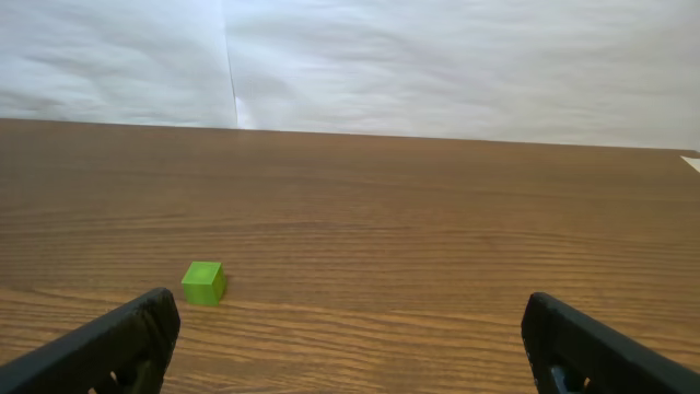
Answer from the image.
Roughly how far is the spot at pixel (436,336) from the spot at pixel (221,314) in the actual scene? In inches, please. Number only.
7.1

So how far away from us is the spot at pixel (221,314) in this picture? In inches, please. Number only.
11.9

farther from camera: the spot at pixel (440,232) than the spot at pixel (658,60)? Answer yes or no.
no

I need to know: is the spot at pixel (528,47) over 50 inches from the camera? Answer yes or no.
no

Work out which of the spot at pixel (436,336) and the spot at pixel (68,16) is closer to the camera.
spot at pixel (436,336)

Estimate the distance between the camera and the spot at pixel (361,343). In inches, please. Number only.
11.2

